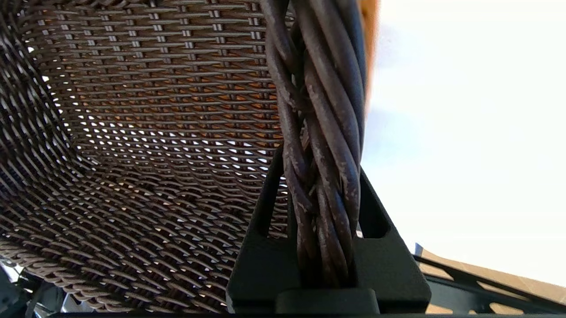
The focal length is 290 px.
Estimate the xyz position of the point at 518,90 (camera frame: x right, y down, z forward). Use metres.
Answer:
(0.211, -0.064, 0.254)

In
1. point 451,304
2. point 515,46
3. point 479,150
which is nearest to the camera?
point 515,46

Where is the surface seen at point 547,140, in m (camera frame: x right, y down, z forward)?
(0.243, -0.019, 0.261)

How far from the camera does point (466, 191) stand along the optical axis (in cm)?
30.5

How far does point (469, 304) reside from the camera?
35.0 cm

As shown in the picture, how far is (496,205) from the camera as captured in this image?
29.9 cm

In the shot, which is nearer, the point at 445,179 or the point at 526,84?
the point at 526,84

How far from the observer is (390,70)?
0.286 metres

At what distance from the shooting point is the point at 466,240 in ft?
1.070

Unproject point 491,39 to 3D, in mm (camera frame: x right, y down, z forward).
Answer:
(182, -106, 247)

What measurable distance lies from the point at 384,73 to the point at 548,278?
0.285m

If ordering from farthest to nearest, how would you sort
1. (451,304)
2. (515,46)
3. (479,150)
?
(451,304) > (479,150) > (515,46)

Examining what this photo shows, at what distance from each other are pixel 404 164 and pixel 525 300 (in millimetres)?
210

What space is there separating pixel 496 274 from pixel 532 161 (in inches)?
5.61

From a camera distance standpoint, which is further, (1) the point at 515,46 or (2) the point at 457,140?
(2) the point at 457,140

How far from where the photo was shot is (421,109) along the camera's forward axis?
0.951 feet

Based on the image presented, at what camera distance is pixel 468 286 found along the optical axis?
0.344m

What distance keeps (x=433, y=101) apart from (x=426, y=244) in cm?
17.4

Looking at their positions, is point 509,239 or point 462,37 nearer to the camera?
point 462,37

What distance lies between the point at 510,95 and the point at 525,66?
26mm

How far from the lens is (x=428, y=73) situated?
0.275m

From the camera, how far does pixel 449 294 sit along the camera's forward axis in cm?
35.5

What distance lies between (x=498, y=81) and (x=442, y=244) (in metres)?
0.191
